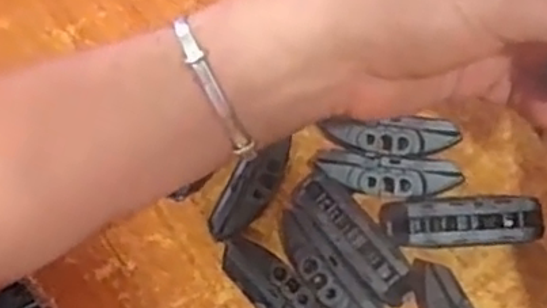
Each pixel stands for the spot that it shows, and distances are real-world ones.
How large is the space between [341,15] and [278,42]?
2.4 cm

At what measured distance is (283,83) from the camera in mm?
286

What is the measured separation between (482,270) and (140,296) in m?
0.167

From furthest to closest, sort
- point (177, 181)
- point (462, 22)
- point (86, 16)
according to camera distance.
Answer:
1. point (86, 16)
2. point (177, 181)
3. point (462, 22)

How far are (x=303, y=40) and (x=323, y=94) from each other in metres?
0.025

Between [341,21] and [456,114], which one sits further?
[456,114]

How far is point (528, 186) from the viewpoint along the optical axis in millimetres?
393

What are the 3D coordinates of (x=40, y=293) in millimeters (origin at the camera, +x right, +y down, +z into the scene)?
(-113, 68, 379)

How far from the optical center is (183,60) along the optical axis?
279mm

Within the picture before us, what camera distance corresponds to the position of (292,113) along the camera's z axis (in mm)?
298

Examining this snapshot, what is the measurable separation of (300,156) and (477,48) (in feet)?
0.472

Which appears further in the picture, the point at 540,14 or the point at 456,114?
the point at 456,114

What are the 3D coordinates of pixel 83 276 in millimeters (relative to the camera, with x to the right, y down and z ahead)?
(-93, 60, 383)

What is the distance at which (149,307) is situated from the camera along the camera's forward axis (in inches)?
14.91

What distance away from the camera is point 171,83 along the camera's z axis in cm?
27.8

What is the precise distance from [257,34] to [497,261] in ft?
0.595

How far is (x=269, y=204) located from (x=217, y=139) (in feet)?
0.345

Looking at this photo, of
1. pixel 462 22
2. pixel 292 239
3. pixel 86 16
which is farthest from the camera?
pixel 86 16

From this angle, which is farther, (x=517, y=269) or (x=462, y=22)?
(x=517, y=269)

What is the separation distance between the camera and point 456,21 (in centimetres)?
26.7

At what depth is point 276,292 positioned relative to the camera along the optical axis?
360mm

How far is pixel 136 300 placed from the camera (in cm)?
38.0

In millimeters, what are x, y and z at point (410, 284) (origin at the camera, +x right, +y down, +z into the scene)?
(64, 61, 366)
